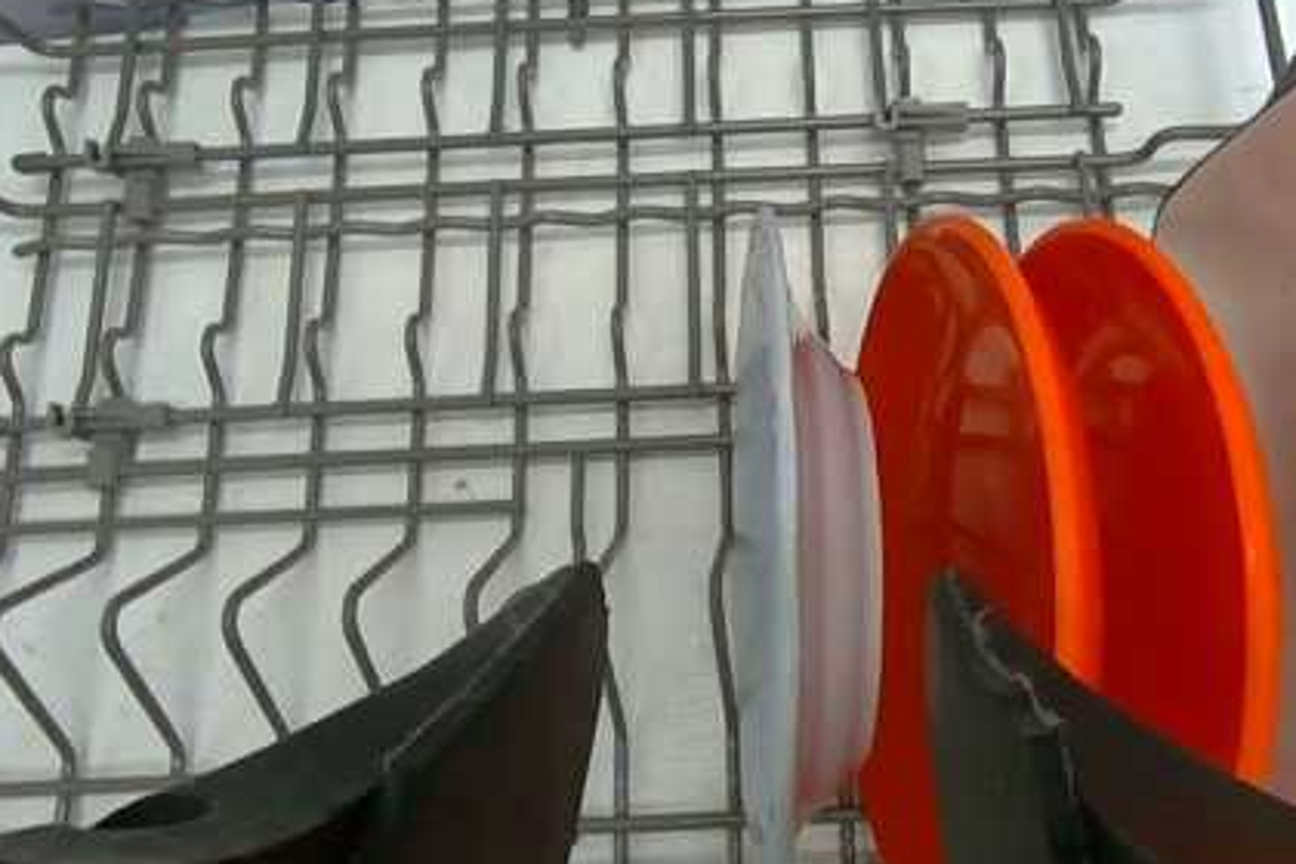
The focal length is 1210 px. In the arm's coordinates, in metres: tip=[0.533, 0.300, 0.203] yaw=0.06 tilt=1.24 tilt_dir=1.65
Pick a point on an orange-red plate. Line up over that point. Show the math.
Orange-red plate: pixel (1171, 436)
Where the gripper would land: (786, 662)
Offset right in the picture ≈ 0.062 m
Offset up in the picture ≈ 0.038 m
Picture right, in the arm's axes = (cos(yaw), sin(yaw)) = (cos(0.06), sin(0.06)) = (0.998, 0.060)
Picture up, in the arm's axes = (-sin(yaw), cos(yaw)) = (-0.060, 0.998)
Move = offset right · picture right + offset up · picture up = 0.062 · (0.998, 0.060) + 0.038 · (-0.060, 0.998) = (0.060, 0.042) m
New position = tip + move = (0.533, 0.300) + (0.060, 0.042) = (0.593, 0.342) m
Distance to move = √(0.060² + 0.042²) = 0.073 m
Lined up before the move (within 0.02 m)? 0.073 ≥ 0.02, so no
